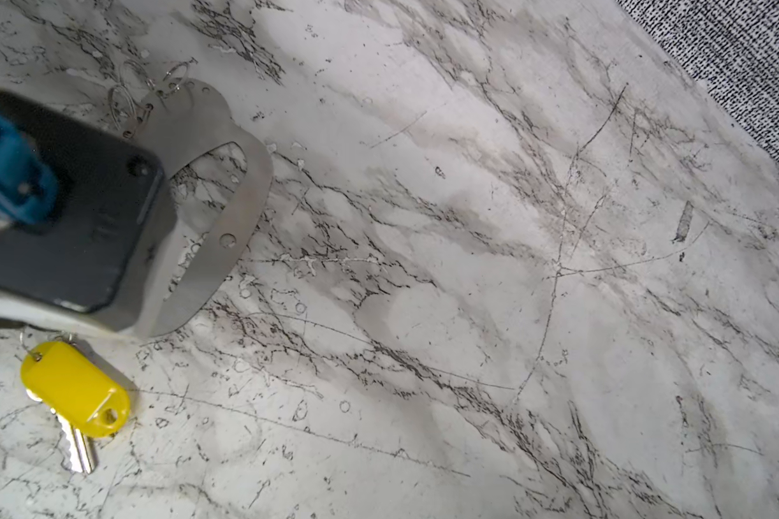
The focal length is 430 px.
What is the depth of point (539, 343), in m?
0.265
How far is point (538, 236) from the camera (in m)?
0.289
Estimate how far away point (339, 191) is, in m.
0.256
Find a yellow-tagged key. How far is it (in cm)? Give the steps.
Position in the image: (60, 376)
Opposite edges: (31, 351), (121, 426)
Span in the image = √((121 − 31)² + (426 − 351)²) = 117 px
True span ≈ 4.8 cm
Distance = focal length × true span / span in the image = 430 × 4.8 / 117 = 17.6 cm
